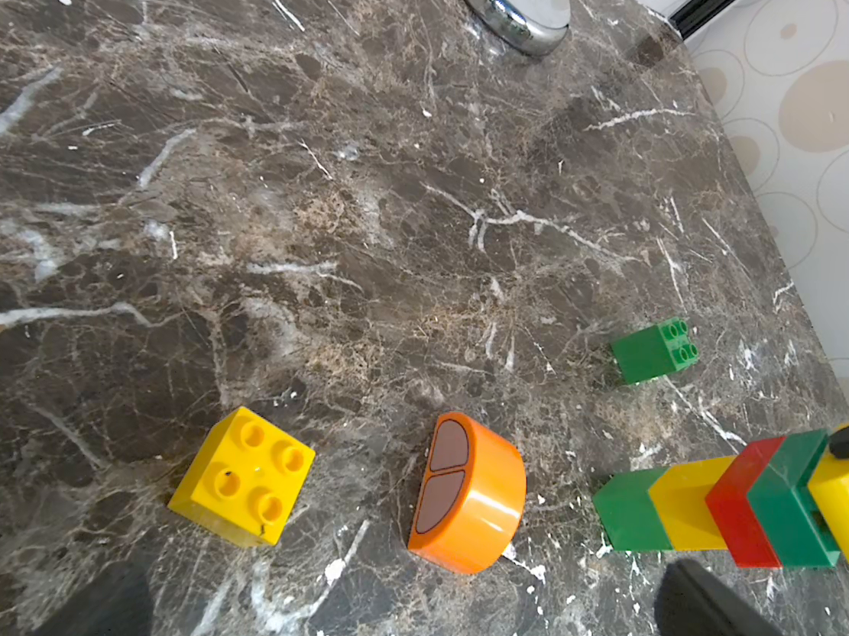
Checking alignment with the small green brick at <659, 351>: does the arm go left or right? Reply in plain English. From the hand's current position, the small green brick at <659, 351> is to the right.
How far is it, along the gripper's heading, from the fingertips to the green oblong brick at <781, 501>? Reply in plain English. For the fingertips to be even with the green oblong brick at <781, 501>, the arm must advance 9.6 centimeters.
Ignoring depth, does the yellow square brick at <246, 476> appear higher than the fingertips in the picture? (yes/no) Yes.
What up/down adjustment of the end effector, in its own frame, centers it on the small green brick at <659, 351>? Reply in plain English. The gripper's vertical error to the small green brick at <659, 351>, expressed in its own frame, is 9.7 centimeters down.
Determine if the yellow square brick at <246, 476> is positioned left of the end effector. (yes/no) Yes
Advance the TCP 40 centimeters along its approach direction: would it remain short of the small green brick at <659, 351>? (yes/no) No
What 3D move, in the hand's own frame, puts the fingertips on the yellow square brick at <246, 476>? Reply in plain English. Using the gripper's own axes, the move from the fingertips to the yellow square brick at <246, 476> is 5.0 centimeters left, 3.5 centimeters down and 6.3 centimeters forward.
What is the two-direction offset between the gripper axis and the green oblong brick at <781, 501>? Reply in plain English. Aligning the claw with the green oblong brick at <781, 501> in the end effector's frame takes 16.2 centimeters right and 8.2 centimeters down.
